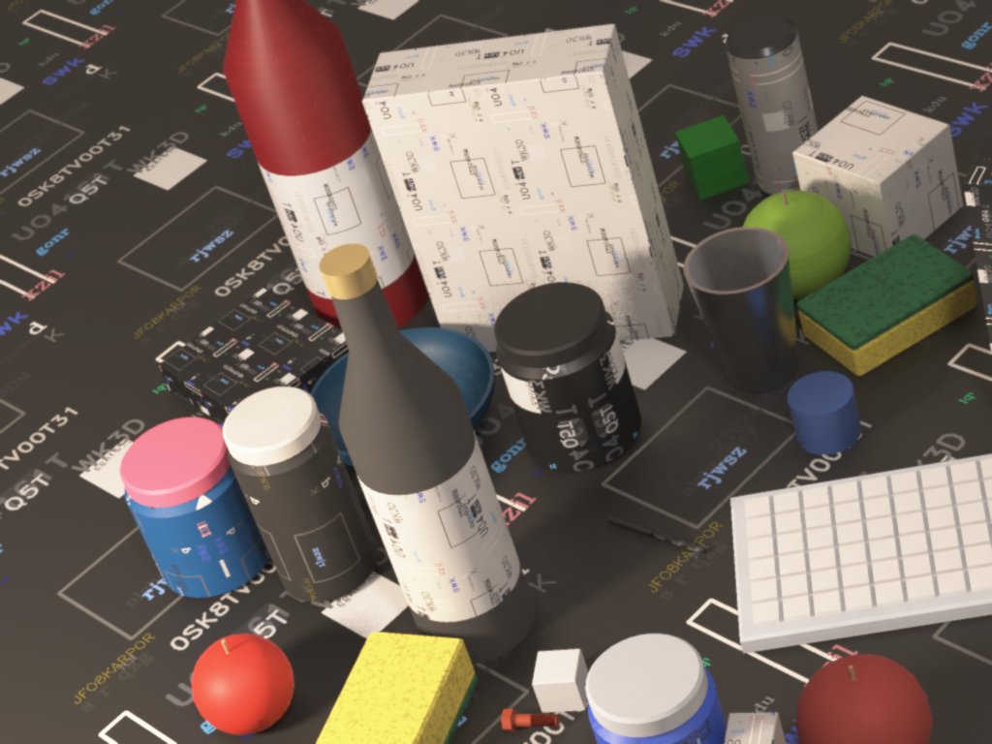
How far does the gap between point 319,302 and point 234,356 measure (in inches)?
2.99

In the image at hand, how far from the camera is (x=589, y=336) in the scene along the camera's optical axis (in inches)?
63.48

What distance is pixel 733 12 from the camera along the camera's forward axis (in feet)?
6.801

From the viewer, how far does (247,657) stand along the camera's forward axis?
1.534 m

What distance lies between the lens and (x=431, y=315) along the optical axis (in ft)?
6.086

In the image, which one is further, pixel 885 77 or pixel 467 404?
pixel 885 77

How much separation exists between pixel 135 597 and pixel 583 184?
16.54 inches

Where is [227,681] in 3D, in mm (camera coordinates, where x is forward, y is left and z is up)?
(1527, 167, -193)

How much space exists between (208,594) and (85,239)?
1.631ft

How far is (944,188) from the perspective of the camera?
1.768 m

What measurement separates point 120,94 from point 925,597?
3.396 feet

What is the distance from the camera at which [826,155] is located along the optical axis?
5.756ft

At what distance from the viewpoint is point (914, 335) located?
5.520 feet

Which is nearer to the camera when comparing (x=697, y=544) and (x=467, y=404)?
(x=697, y=544)

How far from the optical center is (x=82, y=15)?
236.7 cm

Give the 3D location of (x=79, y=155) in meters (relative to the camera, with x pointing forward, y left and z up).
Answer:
(2.167, 0.368, 0.191)

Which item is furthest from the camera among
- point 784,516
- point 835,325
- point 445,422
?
point 835,325

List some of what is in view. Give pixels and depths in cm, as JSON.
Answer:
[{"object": "cylinder", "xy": [824, 413], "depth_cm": 160.4}, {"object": "bottle", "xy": [424, 474], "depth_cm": 146.0}]
